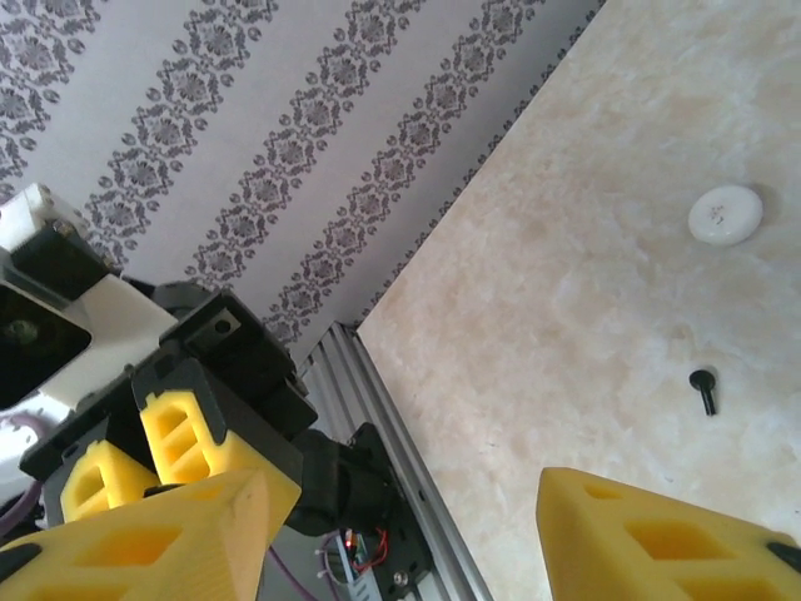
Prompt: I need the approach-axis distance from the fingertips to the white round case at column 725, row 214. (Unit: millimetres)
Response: about 294mm

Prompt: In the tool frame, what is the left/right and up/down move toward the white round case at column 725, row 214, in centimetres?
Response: 24.7cm right, 2.6cm down

